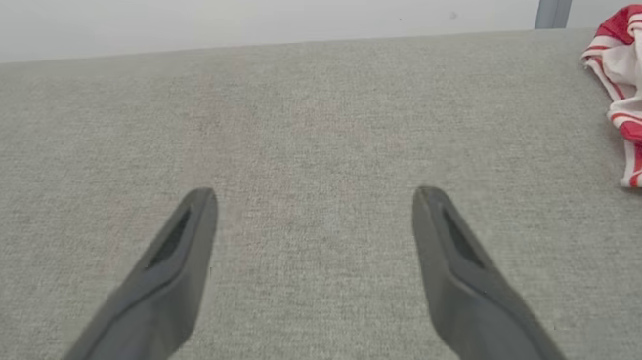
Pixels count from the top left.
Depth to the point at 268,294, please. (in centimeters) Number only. 21.0
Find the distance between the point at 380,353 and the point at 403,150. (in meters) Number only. 0.119
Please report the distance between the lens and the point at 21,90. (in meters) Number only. 0.361
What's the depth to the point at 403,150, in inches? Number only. 10.8
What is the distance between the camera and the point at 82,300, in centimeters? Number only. 21.1
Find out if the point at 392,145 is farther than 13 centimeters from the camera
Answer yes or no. yes
